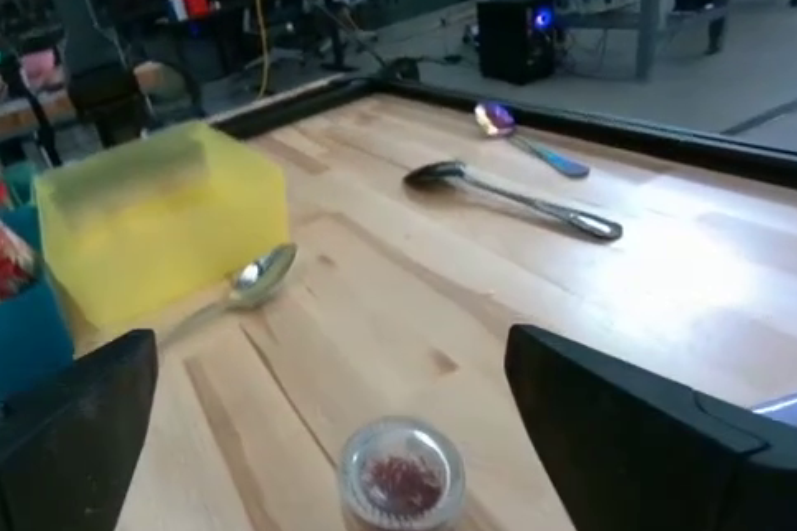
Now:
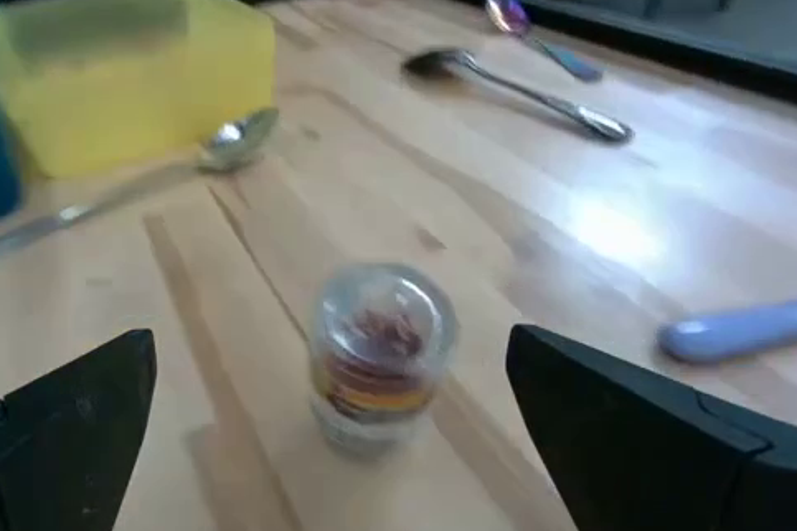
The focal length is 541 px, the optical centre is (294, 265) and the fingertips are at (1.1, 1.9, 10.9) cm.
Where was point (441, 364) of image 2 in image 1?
[458, 502]
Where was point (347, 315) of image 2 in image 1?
[369, 473]
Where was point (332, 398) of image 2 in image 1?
out of view
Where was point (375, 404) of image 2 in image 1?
out of view
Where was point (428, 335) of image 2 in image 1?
[441, 484]
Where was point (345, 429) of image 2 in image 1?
out of view
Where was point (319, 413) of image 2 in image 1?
out of view
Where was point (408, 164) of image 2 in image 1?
[417, 283]
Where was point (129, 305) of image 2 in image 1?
[179, 454]
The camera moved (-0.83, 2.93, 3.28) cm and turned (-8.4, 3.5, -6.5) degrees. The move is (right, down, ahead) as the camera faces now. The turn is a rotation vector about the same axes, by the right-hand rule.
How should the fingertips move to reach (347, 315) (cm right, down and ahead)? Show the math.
In image 1: (369, 473)
Lens distortion: small
With the camera's turn undone = (369, 473) rotated by (8.4, -3.5, 6.5) degrees = (315, 390)
Disparity in y = 390 − 315 = 75 px
Pixels from centre = 390 − 265 = 125 px
Depth = (focal length × move down − pixels from centre × move ahead) ÷ disparity = (541 × 2.93 − 125 × 3.28) ÷ 75 = (1585.13 − 410) ÷ 75 = 1175.13 ÷ 75 = 15.7 cm
Right of the camera = (x − centre x) × depth ÷ focal length = (347 − 294) × 15.7 ÷ 541 = 1.5 cm
Down from the camera = (y − centre y) × depth ÷ focal length = (315 − 265) × 15.7 ÷ 541 = 1.5 cm
Offset = (right, down, depth) − fingertips = (1.5, 1.5, 15.7) − (1.1, 1.9, 10.9) = (0.4, -0.4, 4.8) cm
If I closed now, would that point be between the fingertips? no
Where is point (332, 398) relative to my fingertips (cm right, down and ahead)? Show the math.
In image 1: out of view, so can't triangulate
Depth ≈ 16.5 cm
Right of the camera = (x − centre x) × depth ÷ focal length = (332 − 294) × 16.5 ÷ 541 = 1.2 cm
Down from the camera = (y − centre y) × depth ÷ focal length = (398 − 265) × 16.5 ÷ 541 = 4.1 cm
Offset = (right, down, depth) − fingertips = (1.2, 4.1, 16.5) − (1.1, 1.9, 10.9) = (0.1, 2.2, 5.6) cm
If I closed now, would that point be between the fingertips? no
